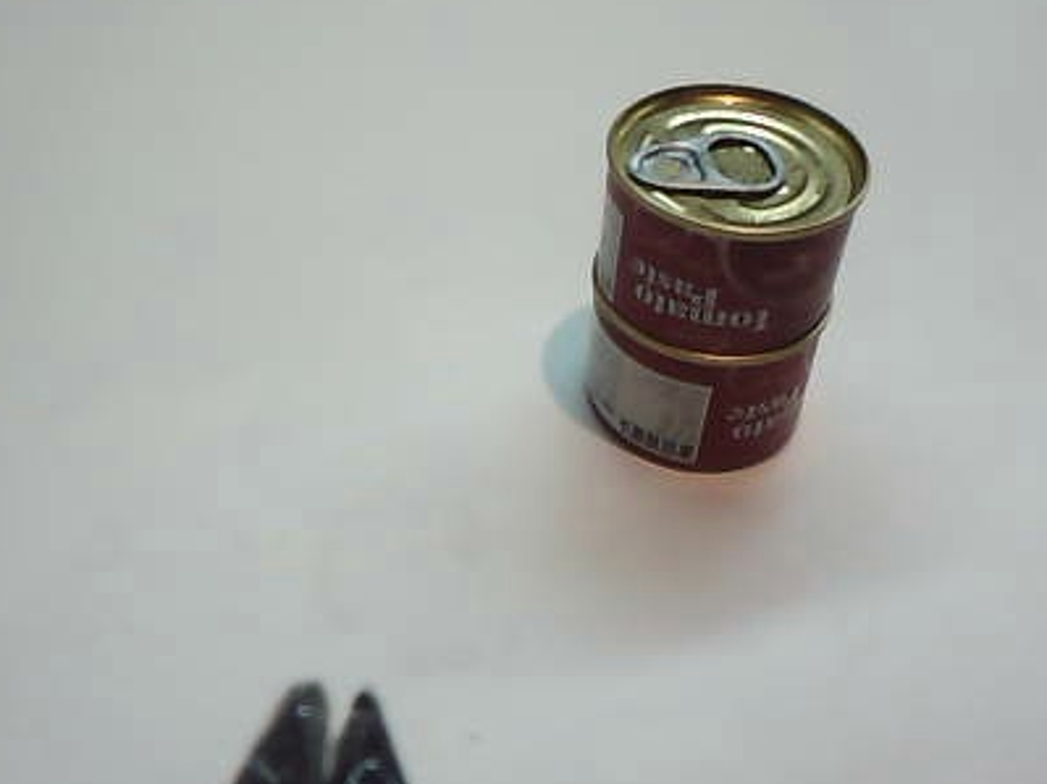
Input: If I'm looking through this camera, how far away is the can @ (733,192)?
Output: 24.5 centimeters.
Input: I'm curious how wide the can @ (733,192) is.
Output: About 4.9 centimeters across.
